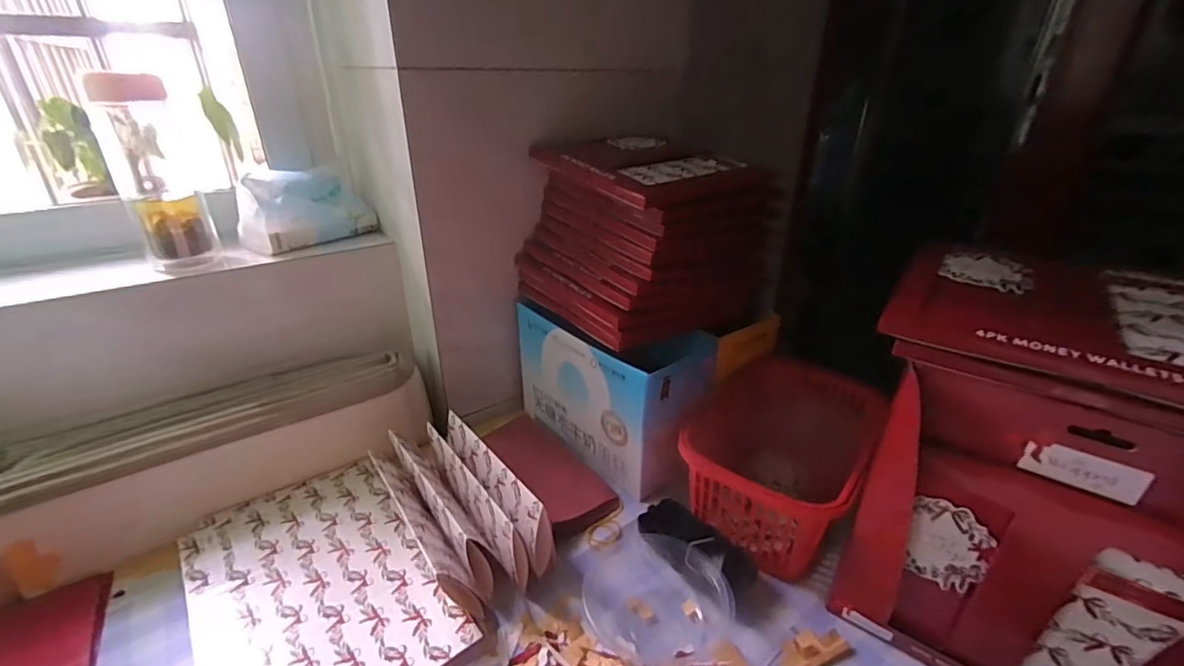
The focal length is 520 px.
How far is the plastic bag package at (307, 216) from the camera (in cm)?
60.4
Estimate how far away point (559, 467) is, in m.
0.588
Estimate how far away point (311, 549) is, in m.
0.444
